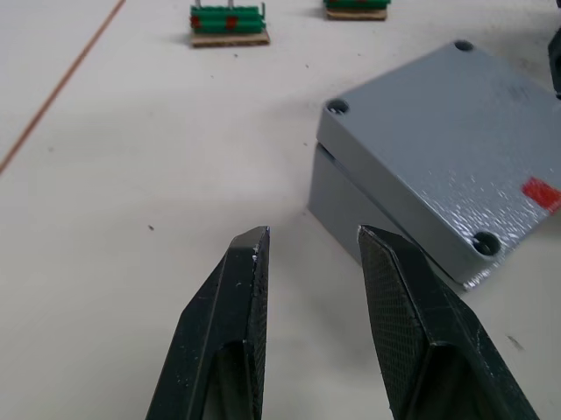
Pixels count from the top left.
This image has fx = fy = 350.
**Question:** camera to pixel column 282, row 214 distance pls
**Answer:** roughly 0.159 m

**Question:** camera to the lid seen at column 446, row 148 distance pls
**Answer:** roughly 0.113 m

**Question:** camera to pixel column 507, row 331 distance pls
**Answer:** roughly 0.136 m

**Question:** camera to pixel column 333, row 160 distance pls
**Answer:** roughly 0.129 m

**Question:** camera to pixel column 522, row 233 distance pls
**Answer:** roughly 0.098 m

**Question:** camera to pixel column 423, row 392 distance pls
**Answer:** roughly 0.062 m

